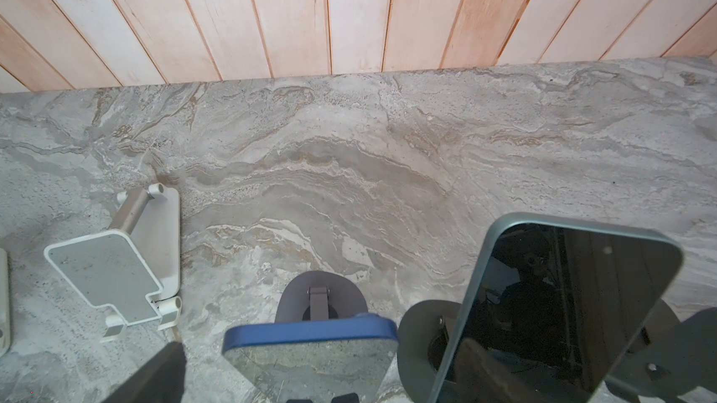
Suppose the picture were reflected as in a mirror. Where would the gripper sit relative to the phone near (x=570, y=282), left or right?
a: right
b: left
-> a
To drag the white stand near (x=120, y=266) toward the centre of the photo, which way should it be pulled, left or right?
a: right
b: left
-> a
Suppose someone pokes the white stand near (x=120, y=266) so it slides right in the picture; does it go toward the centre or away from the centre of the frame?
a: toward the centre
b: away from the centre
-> a
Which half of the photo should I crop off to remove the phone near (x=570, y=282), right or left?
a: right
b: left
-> a
